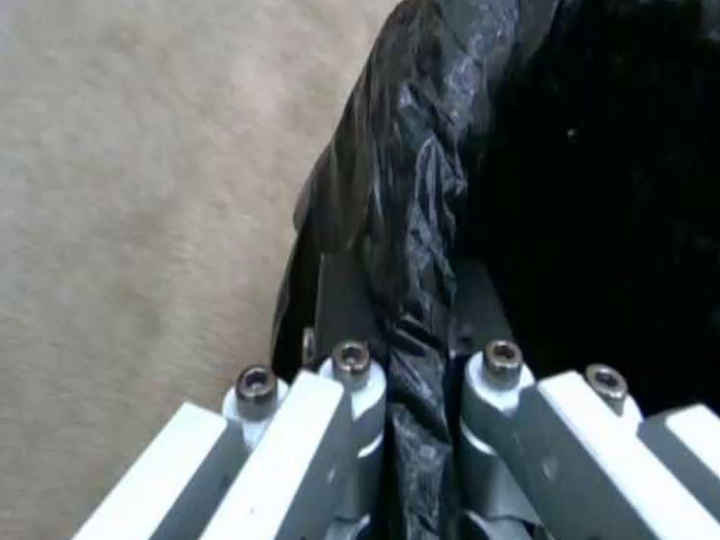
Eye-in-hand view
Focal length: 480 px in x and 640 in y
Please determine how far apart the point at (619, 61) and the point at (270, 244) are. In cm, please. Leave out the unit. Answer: 35.6
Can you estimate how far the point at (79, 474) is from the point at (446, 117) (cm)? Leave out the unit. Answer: 33.4
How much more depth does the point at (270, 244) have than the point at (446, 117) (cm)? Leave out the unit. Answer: 36.2
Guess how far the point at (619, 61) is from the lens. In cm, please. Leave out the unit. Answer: 16.8
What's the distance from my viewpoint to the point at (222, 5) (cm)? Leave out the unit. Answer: 58.4
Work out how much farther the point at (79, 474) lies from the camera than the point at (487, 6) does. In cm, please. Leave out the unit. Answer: 20.3
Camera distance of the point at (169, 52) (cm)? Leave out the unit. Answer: 51.7
